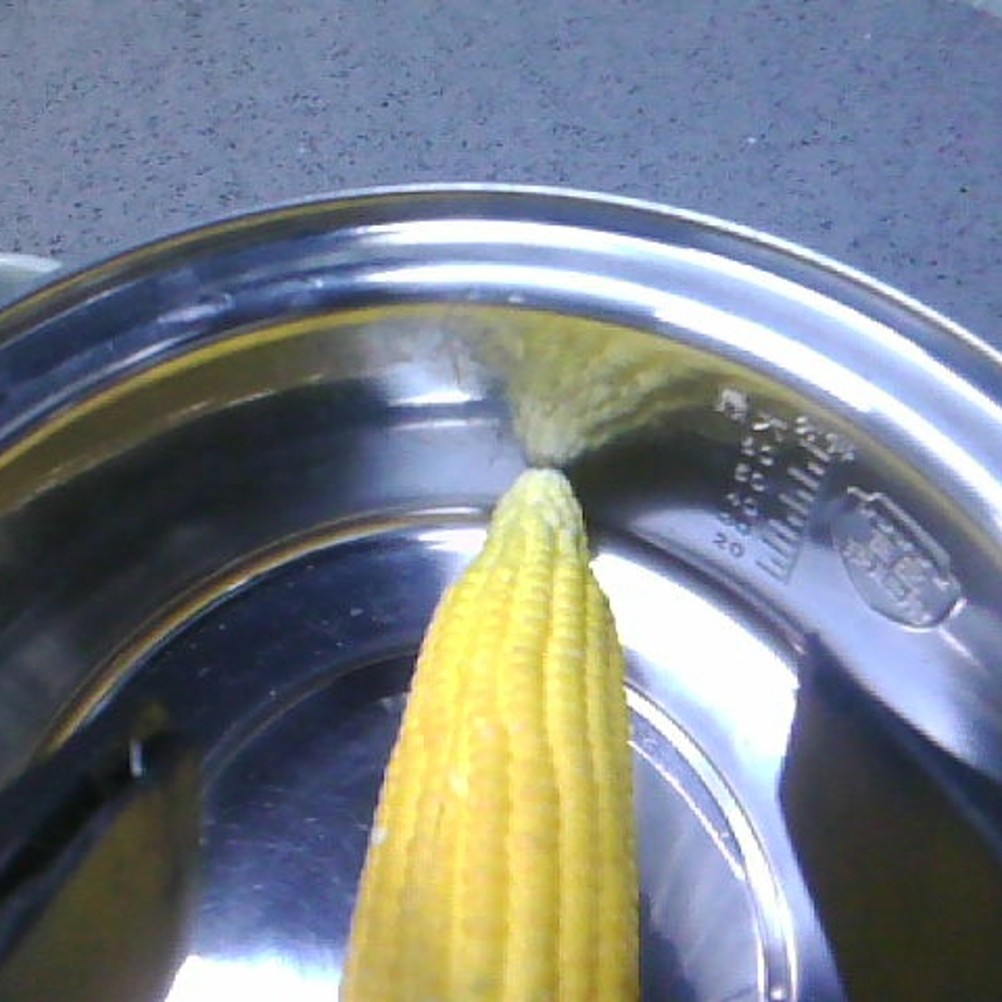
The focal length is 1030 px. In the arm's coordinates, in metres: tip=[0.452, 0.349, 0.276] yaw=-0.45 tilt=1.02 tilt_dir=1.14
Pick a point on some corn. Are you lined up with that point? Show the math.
Corn: pixel (499, 871)
Spot straight below the gripper: (497, 831)
Gap right in the picture ≈ 0.000 m
Gap up in the picture ≈ -0.005 m
Picture right, in the arm's axes = (cos(yaw), sin(yaw)) = (cos(-0.45), sin(-0.45)) = (0.900, -0.435)
Picture up, in the arm's axes = (-sin(yaw), cos(yaw)) = (0.435, 0.900)
Move = gap right * picture right + gap up * picture up = 0.000 * (0.900, -0.435) + (-0.005) * (0.435, 0.900) = (-0.002, -0.005) m
New position = tip + move = (0.452, 0.349) + (-0.002, -0.005) = (0.450, 0.344) m
Distance to move = sqrt((-0.002)^2 + (-0.005)^2) = 0.005 m
Lined up (within 0.02 m)? 0.005 < 0.02, so yes
